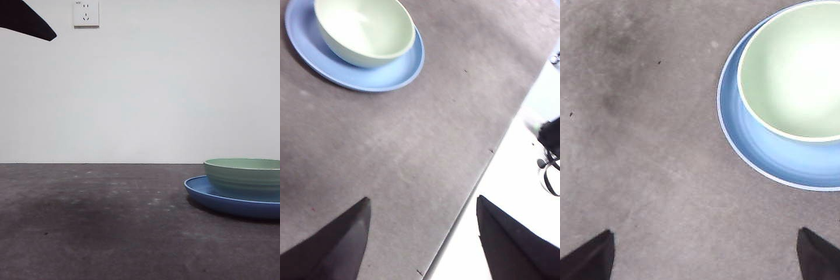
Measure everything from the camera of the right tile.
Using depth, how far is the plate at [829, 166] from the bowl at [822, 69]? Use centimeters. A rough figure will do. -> 11
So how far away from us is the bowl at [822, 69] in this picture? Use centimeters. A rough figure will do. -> 38
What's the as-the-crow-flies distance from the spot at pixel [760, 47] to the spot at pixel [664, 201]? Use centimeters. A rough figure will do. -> 18
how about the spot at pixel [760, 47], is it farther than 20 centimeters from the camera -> yes
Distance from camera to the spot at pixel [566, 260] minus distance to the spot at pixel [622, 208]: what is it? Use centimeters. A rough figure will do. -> -28
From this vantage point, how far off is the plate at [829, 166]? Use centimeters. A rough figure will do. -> 33
